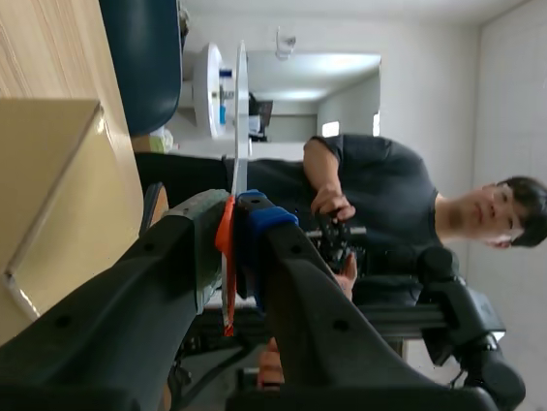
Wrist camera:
Which lies at a shorter distance from the camera: point (286, 80) or point (89, 45)? point (89, 45)
Between point (452, 141) and point (374, 311), how far is it, in m? 2.082 m
Estimate the distance between the camera and point (126, 264). (Unit: m) 0.079 m
Find the real distance, not the image one, between point (89, 45) and point (286, 80). (Unit: m) 2.610 m
Give me the range from the camera to point (374, 311). (Unit: m) 0.875 m
how far away is point (184, 8) from the camera in this shot
(Unit: m) 2.328 m
What's the depth of point (452, 141) in this frame, in m? 2.573 m
What's the spatial distance between point (184, 8) and point (435, 235), in m? 2.082 m
